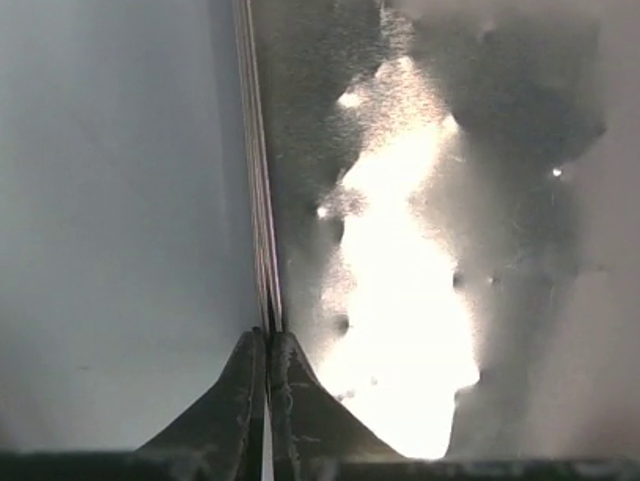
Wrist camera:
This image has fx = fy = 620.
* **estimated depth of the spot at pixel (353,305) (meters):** 0.15
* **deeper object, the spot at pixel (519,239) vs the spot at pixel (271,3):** spot at pixel (519,239)
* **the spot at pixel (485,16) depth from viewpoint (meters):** 0.14
